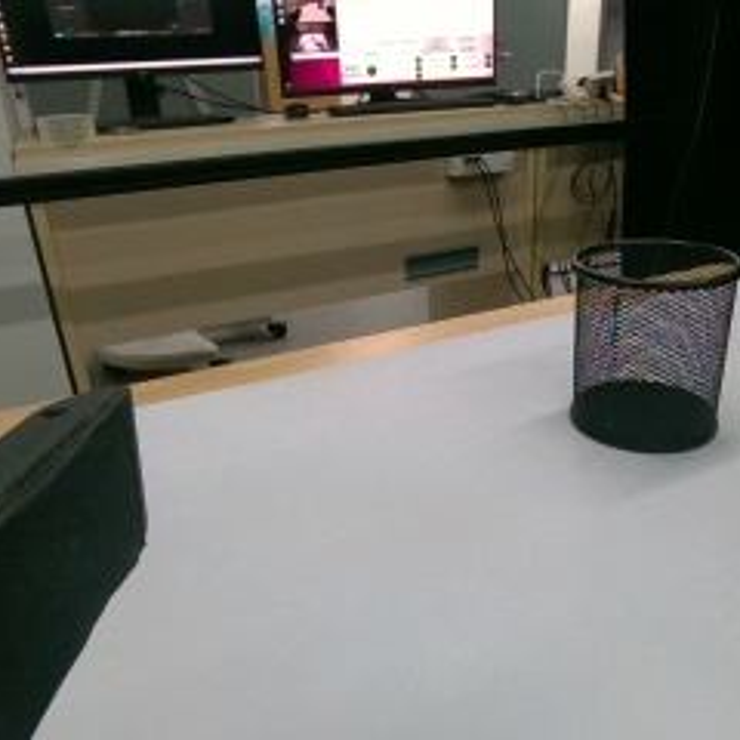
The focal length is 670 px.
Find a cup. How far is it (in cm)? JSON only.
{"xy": [658, 285], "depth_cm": 32.1}
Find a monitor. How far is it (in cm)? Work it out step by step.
Position in the image: (374, 47)
Edges: (279, 49), (494, 49)
Span in pixels = 494 - 279 = 215 px
Physical span ≈ 59.6 cm
Distance = focal length · physical span / span in pixels = 670 · 59.6 / 215 = 185.7 cm
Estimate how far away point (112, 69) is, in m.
1.599
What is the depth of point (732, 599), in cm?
25.7
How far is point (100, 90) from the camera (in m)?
1.867
